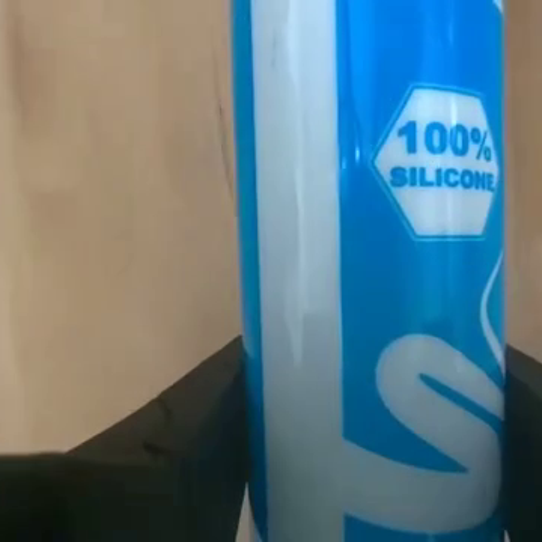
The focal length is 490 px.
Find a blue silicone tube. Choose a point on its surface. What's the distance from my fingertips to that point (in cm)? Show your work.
Where the fingertips would meet: at (361, 356), depth ≈ 10.9 cm
Blue silicone tube: at (372, 226), depth ≈ 7.0 cm
Forward = object depth - fingertip depth = 7.0 - 10.9 = -3.9 cm
Right of the fingertips ≈ -0.2 cm
Down from the fingertips ≈ -2.5 cm
Straight-line distance = √(forward² + right² + down²) = √((-3.9)² + (-0.2)² + (-2.5)²) = 4.6 cm
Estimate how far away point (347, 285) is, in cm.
7.1
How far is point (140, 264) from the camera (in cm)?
14.2
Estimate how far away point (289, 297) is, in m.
0.073
